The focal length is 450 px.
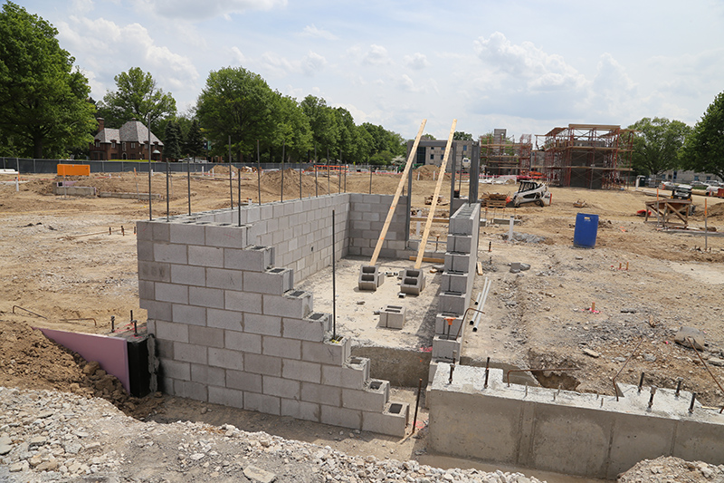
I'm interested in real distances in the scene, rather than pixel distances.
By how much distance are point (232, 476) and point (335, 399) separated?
2368 mm

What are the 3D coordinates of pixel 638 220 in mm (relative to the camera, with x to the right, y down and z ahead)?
(17168, -1293, 28219)

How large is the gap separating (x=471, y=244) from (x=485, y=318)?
2571 millimetres

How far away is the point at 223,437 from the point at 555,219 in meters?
25.6

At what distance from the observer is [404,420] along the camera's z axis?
6547mm

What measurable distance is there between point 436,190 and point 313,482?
10371 mm

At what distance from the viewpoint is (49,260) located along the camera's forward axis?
45.2 ft

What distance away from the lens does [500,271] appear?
15.0 meters

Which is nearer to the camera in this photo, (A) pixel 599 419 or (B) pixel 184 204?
(A) pixel 599 419

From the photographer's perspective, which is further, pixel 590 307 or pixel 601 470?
pixel 590 307

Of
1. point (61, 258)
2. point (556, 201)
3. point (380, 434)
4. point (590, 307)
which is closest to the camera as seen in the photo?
point (380, 434)

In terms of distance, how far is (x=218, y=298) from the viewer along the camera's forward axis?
22.8 ft

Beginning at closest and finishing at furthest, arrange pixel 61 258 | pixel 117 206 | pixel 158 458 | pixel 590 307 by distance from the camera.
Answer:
pixel 158 458, pixel 590 307, pixel 61 258, pixel 117 206

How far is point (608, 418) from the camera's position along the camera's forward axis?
5449mm

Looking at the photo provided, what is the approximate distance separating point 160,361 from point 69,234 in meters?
13.4

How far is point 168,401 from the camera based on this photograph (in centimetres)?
729

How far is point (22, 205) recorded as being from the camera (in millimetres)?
23656

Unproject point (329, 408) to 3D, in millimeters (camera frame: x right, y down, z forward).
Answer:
(-481, 2495, 6809)

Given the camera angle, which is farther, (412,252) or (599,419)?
(412,252)

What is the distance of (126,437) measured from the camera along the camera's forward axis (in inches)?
203

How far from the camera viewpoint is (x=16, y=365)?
641 centimetres

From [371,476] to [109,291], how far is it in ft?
30.0

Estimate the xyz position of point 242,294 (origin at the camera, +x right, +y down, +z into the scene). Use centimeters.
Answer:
(-180, 80, 682)
